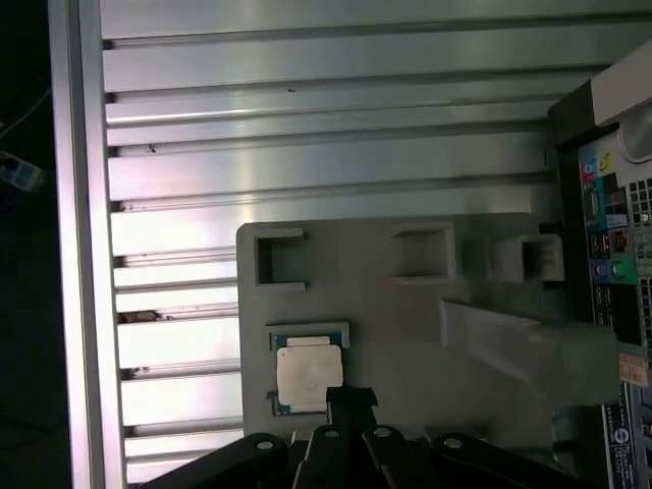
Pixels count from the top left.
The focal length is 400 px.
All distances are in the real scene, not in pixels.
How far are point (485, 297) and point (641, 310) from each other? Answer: roughly 8.9 cm
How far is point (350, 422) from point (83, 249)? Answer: The distance is about 24.5 cm.
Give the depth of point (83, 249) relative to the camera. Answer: It's 28.5 cm away.
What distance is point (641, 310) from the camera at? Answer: Roughly 23.7 cm from the viewpoint.
